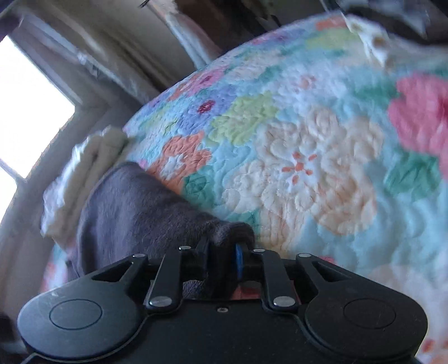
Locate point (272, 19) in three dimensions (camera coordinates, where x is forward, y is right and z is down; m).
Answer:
(0.740, 0.251, -0.876)

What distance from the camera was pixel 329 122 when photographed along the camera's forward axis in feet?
0.64

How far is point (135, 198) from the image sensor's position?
218 mm

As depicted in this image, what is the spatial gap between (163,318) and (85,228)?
289 mm

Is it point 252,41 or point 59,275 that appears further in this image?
point 252,41

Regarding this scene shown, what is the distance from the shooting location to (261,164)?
0.22 metres

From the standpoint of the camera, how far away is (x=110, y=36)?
986 millimetres

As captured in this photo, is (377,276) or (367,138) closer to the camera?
(377,276)

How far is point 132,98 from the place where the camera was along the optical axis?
50.26 inches

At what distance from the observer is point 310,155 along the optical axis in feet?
0.61

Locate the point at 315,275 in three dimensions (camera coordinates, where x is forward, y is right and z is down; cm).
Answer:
(7.0, 3.6, 3.0)

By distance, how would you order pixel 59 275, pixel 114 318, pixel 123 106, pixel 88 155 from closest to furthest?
pixel 114 318, pixel 59 275, pixel 88 155, pixel 123 106

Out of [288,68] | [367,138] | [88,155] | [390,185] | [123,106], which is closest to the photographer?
[390,185]

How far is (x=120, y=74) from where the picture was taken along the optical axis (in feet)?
3.53

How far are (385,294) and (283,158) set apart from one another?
6.70 inches

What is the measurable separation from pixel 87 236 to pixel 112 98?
1.42 metres

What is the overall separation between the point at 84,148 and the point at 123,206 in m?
0.51

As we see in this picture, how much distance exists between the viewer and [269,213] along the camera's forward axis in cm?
17.6

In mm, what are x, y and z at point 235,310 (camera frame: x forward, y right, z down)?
(56, 4, 35)

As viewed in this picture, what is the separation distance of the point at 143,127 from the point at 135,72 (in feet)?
2.50

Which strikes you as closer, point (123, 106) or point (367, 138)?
point (367, 138)

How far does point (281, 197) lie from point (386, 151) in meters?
0.11

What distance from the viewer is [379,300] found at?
4.7 centimetres
